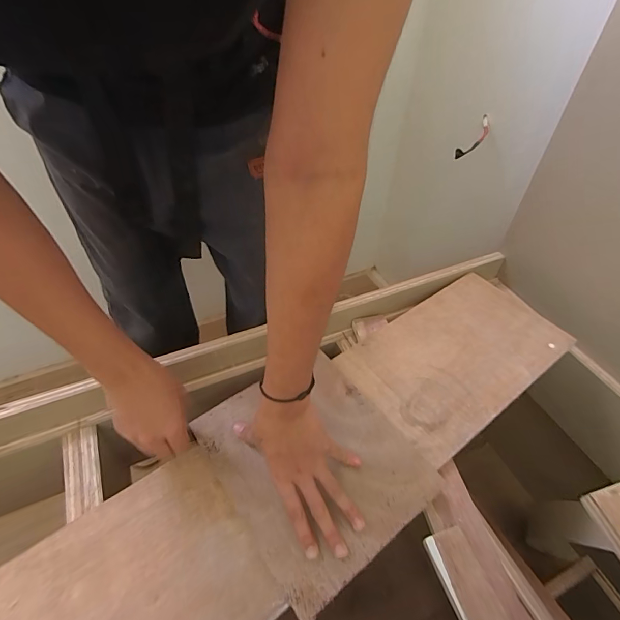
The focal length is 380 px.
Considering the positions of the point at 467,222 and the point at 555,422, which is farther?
the point at 467,222

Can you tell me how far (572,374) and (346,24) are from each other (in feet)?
2.218

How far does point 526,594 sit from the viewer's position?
40.5cm

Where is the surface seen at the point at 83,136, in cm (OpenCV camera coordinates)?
(-26.7, -20.6, 45.5)

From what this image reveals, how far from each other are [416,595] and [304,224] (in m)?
0.773

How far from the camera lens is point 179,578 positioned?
39.6cm

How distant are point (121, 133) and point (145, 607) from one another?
20.12 inches

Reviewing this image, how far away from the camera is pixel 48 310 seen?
326 millimetres

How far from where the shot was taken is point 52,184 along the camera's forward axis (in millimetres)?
539

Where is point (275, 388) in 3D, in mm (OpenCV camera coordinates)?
(-31, 74, 366)

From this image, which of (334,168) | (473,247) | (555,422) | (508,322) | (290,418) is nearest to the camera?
(334,168)

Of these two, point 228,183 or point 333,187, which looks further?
point 228,183

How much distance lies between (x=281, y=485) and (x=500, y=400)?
0.315 m

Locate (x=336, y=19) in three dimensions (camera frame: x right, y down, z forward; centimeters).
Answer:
(1.3, -14.3, 18.4)

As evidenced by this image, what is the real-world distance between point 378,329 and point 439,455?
209 millimetres

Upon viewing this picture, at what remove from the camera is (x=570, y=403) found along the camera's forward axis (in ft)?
2.157

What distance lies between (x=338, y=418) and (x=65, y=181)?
0.467m

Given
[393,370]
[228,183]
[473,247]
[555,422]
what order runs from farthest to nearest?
1. [473,247]
2. [555,422]
3. [393,370]
4. [228,183]

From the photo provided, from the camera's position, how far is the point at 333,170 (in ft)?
0.772

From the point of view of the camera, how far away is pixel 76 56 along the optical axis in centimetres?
40.0

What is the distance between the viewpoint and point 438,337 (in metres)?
0.592

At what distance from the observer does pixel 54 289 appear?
327 mm

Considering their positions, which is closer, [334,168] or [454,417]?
[334,168]
